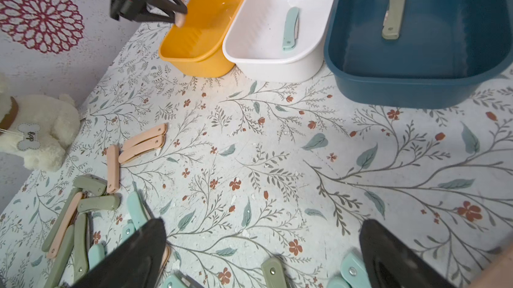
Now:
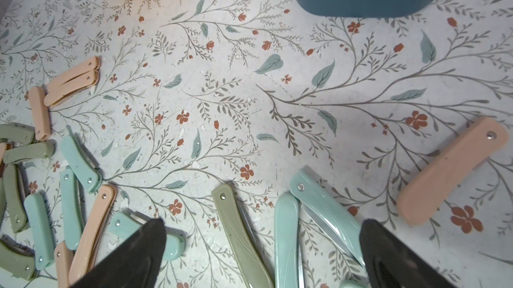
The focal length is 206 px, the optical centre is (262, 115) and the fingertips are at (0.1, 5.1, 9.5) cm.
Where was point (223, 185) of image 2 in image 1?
[273, 259]
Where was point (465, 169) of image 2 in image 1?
out of view
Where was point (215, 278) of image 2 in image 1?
out of view
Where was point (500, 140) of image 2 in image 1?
out of view
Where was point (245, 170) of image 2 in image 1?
[293, 245]
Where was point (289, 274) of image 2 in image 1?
out of view
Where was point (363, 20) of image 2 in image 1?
[402, 109]
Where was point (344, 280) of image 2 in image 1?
out of view
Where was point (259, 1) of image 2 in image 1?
[305, 86]
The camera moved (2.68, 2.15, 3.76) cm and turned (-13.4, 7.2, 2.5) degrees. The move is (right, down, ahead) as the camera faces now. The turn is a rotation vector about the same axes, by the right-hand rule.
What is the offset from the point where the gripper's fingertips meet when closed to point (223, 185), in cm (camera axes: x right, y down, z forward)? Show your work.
In image 1: (273, 259)
Lens distortion: small
With the camera's turn undone = (273, 259) rotated by (13.4, -7.2, -2.5) degrees = (252, 196)
Shift in x = 252 - 223 = 29 px
Pixels from centre = 252 - 262 = -10 px
Depth = (focal length · move right - pixels from centre · move ahead) / shift = (206 · 2.68 - (-10) · 3.76) / 29 = (552.08 - (-37.6)) / 29 = 589.68 / 29 = 20.3 cm
Right of the camera ≈ -3.8 cm
Down from the camera ≈ 6.5 cm
From the fingertips = (right, down, depth) - fingertips = (-3.8, 6.5, 20.3) - (0.1, 5.1, 9.5) = (-3.9, 1.4, 10.8) cm
Between the fingers? no
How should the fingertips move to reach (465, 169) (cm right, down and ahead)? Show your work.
In image 1: out of view, so can't triangulate
Depth ≈ 15.6 cm
Right of the camera ≈ 15.4 cm
Down from the camera ≈ 3.8 cm
From the fingertips = (right, down, depth) - fingertips = (15.4, 3.8, 15.6) - (0.1, 5.1, 9.5) = (15.3, -1.3, 6.1) cm
Between the fingers? no
